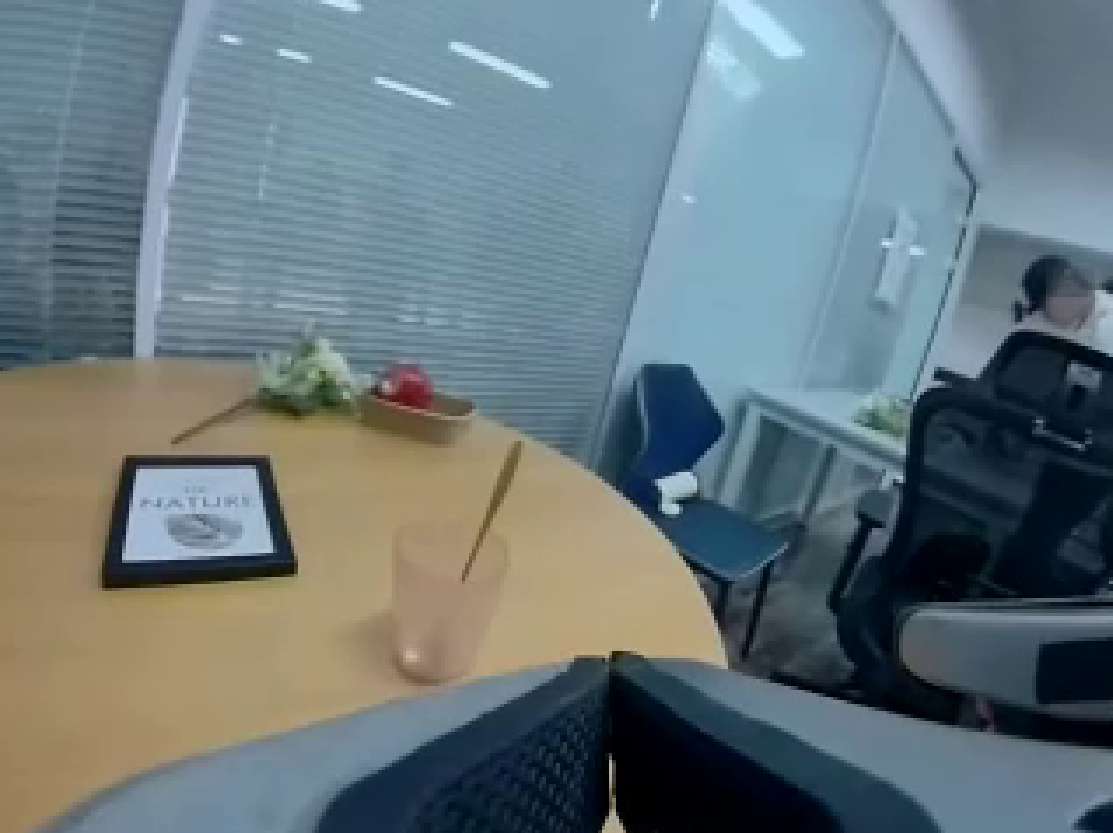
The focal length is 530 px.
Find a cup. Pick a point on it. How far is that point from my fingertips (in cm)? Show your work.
Where the fingertips would meet: at (621, 639), depth ≈ 11.0 cm
Cup: at (446, 610), depth ≈ 32.2 cm
Forward = object depth − fingertip depth = 32.2 − 11.0 = 21.2 cm
Right of the fingertips ≈ -9.8 cm
Down from the fingertips ≈ 8.5 cm
Total distance = √(forward² + right² + down²) = √(21.2² + (-9.8)² + 8.5²) = 24.9 cm
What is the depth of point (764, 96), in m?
1.424
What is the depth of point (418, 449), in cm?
69.7
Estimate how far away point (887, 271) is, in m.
2.370
